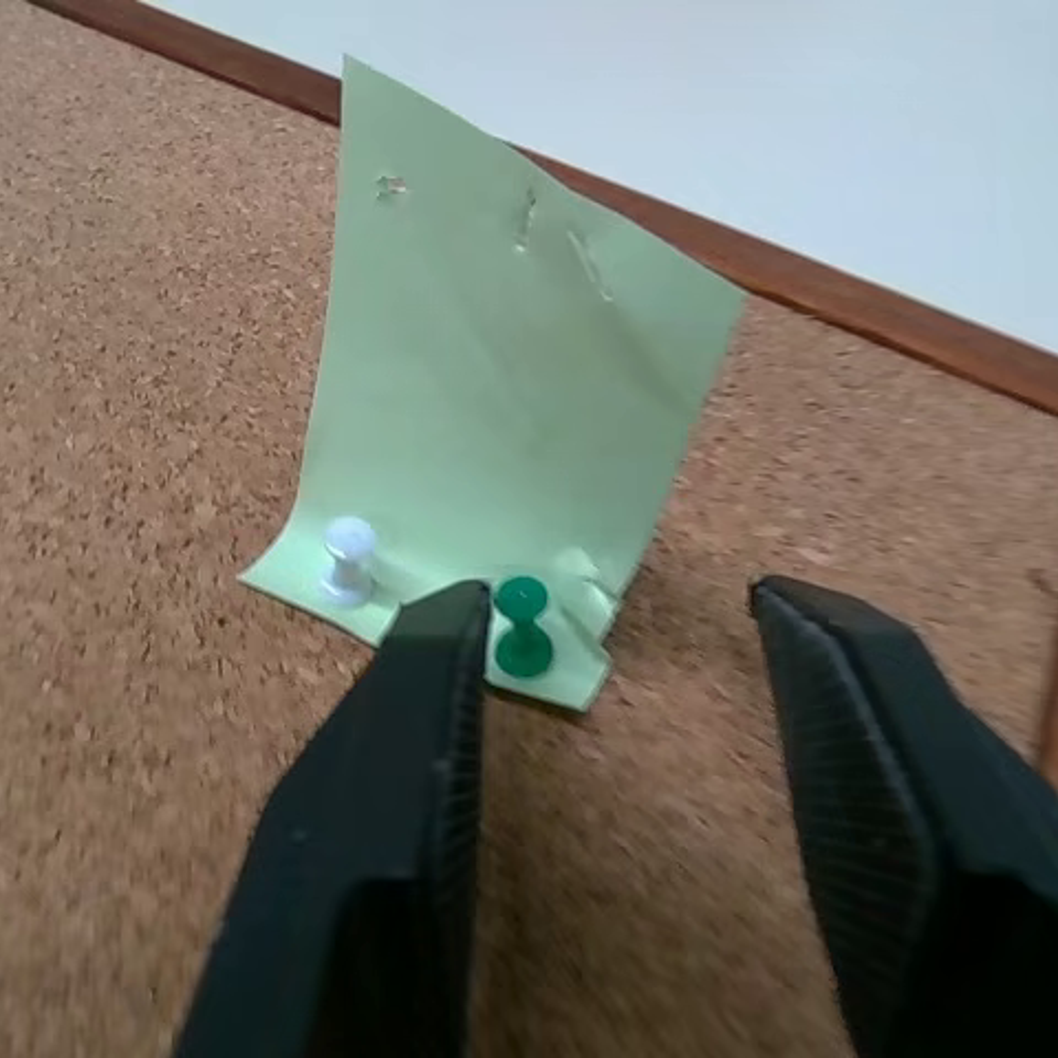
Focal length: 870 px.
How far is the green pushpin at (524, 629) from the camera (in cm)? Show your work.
True size ≈ 1.4 cm
Edges: (524, 576), (524, 677)
Size in pixels = 677 − 576 = 101 px
Depth = focal length × true size ÷ size in pixels = 870 × 1.4 ÷ 101 = 12.1 cm
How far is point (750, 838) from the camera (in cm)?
10.4
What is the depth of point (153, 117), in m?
0.201
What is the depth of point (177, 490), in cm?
12.8
